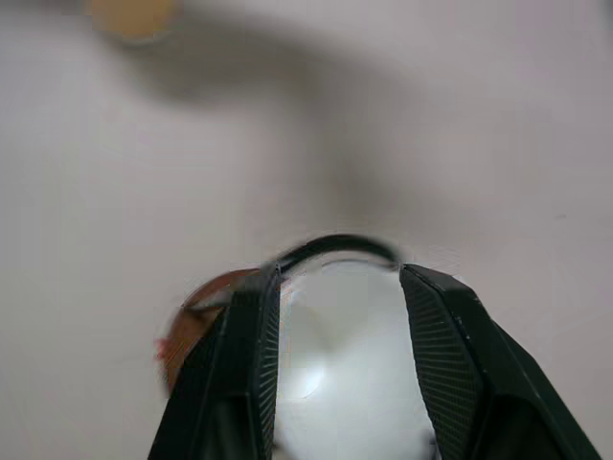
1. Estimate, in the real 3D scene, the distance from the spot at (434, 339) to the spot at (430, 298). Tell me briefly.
Just about 0.8 cm.
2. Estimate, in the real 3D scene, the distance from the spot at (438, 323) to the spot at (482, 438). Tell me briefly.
Just about 2.1 cm.
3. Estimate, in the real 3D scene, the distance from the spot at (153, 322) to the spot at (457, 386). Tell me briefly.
Just about 19.4 cm.
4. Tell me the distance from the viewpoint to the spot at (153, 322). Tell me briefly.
Somewhere near 22.1 cm.
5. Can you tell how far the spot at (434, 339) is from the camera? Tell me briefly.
Maybe 7.7 cm.
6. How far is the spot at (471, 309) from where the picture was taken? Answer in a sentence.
It's roughly 7.2 cm from the lens.
